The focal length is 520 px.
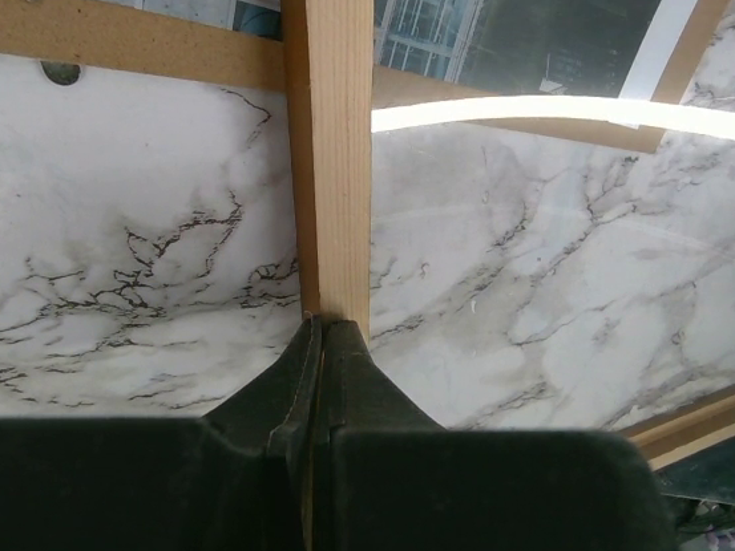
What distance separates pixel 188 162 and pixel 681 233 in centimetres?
21.1

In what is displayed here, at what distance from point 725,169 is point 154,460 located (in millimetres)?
256

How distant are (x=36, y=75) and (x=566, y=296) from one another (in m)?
0.200

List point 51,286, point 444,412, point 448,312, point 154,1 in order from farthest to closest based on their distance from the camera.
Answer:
point 444,412
point 448,312
point 51,286
point 154,1

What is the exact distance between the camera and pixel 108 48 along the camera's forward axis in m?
0.108

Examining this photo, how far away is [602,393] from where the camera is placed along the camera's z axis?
0.278m

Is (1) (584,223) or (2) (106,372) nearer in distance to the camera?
(2) (106,372)

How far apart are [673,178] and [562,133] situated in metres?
0.068

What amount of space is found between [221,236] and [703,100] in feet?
0.597

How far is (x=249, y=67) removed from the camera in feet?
0.399

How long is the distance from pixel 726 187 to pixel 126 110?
0.782 ft

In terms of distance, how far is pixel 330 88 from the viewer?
113 millimetres

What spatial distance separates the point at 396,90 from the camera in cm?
14.1

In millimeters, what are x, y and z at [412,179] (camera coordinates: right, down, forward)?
(14, -30, 161)

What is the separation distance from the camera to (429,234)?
17.5cm

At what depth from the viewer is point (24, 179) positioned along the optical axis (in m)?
0.117

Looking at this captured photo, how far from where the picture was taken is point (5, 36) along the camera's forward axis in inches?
3.91

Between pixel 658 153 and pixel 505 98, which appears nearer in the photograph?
pixel 505 98

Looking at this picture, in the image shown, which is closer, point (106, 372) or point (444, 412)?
point (106, 372)

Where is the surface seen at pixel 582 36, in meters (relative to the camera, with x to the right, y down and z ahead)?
(0.064, -0.071, 0.154)

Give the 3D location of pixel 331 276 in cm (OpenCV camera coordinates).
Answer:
(-0.9, 0.0, 13.5)

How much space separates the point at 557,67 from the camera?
6.17 inches

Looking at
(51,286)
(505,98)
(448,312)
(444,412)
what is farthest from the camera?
(444,412)
